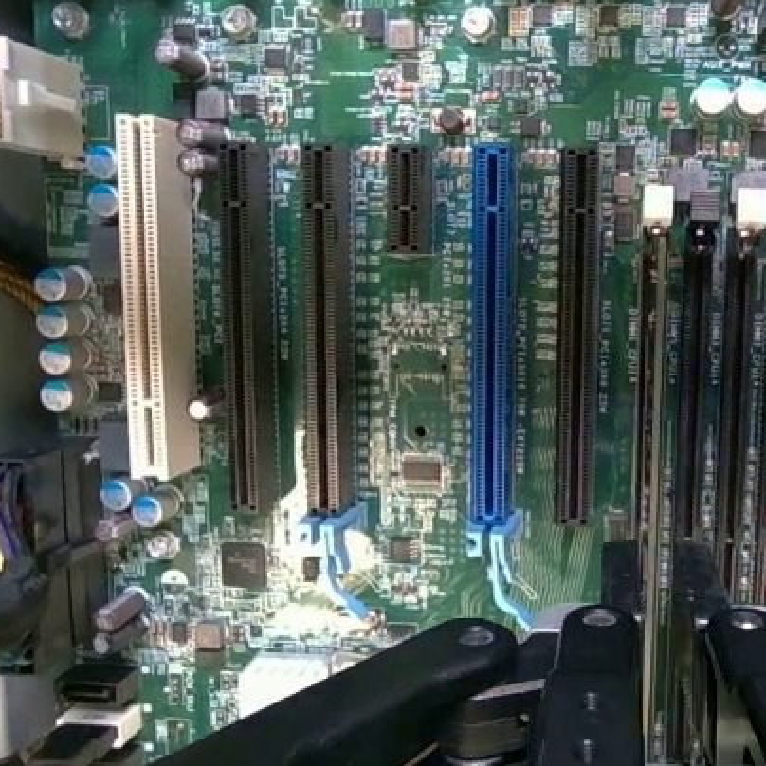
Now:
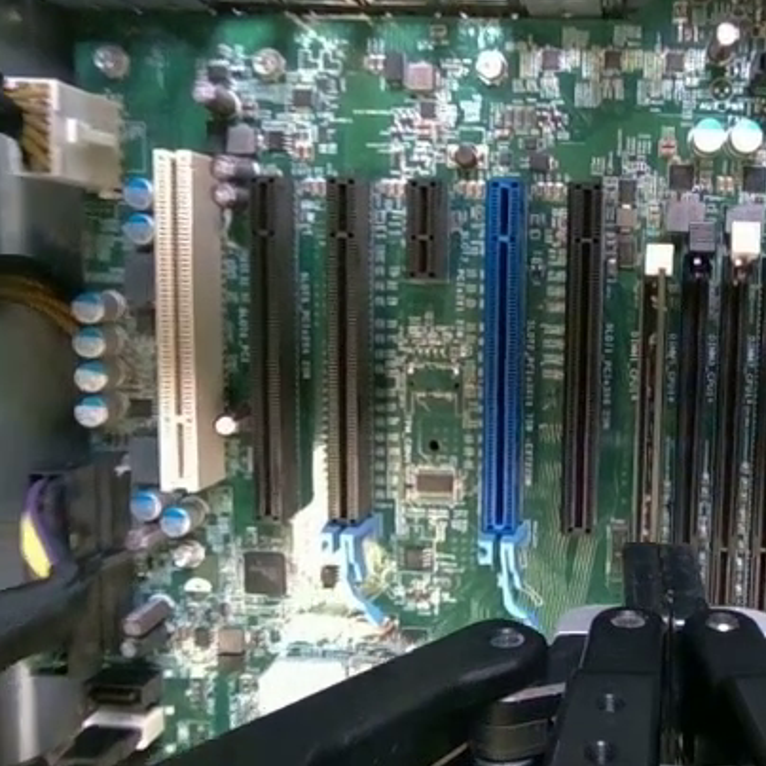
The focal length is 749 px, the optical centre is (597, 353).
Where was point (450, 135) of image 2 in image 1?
[434, 98]
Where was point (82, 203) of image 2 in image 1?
[44, 173]
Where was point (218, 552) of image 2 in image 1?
[195, 543]
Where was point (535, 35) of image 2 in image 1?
out of view
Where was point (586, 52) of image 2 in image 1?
[580, 6]
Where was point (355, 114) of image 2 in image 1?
[332, 76]
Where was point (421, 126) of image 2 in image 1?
[403, 88]
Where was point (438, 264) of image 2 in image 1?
[422, 237]
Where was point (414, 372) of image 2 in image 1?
[398, 353]
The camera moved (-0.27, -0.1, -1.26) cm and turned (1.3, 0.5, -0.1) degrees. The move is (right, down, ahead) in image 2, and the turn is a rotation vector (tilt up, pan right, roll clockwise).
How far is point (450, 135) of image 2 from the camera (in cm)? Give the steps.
Match in image 1: (434, 98)
Lens distortion: small
Corrected for the turn = (434, 98) rotated by (-1.3, -0.5, 0.1) degrees = (429, 116)
Shift in x = 429 - 450 = -21 px
Pixels from centre = 429 - 597 = -168 px
Depth = (focal length * move right - pixels from centre * move ahead) / shift = (749 * (-0.27) - (-168) * (-1.26)) / (-21) = (-202.23 - 211.68) / (-21) = -413.91 / (-21) = 19.7 cm
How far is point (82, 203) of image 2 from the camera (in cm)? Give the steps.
Match in image 1: (44, 173)
Lens distortion: too large to triangulate
Estimated depth ≈ 19.5 cm
